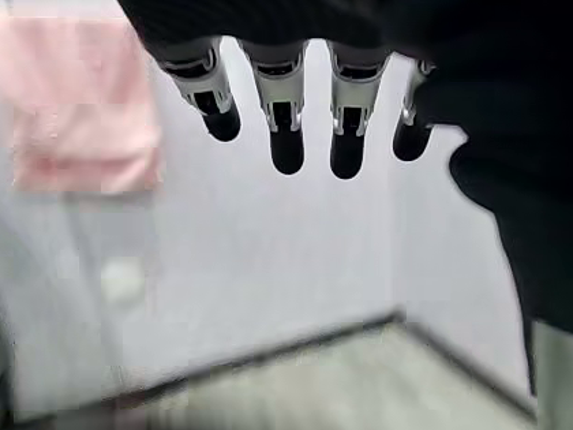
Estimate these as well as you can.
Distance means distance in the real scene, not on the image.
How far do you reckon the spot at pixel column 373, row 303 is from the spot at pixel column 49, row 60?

Somewhere around 90.4cm.

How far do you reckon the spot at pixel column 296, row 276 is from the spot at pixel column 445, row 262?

Somewhere around 36.6cm.

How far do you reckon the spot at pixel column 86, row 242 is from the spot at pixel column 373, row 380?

Somewhere around 68.6cm.

